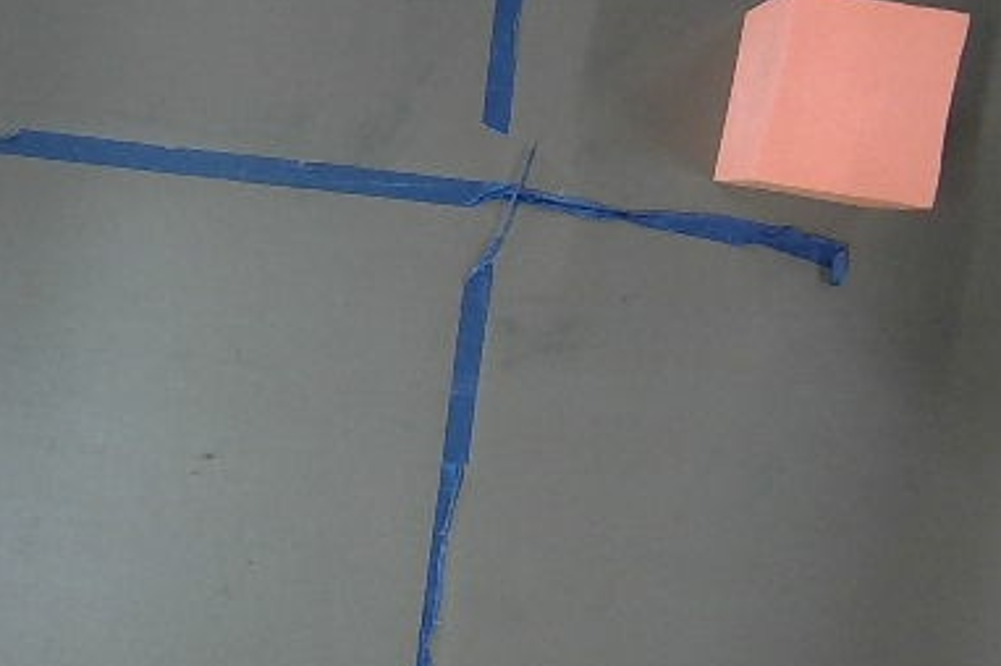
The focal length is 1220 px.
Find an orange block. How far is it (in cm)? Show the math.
Location: (842, 77)
Endpoints: (735, 79), (947, 115)
Size in pixels = √((947 - 735)² + (115 - 79)²) = 215 px
Actual size ≈ 7.2 cm
Depth = focal length × actual size / size in pixels = 1220 × 7.2 / 215 = 40.9 cm
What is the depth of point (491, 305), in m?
0.453
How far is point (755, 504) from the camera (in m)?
0.462
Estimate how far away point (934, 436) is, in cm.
45.9
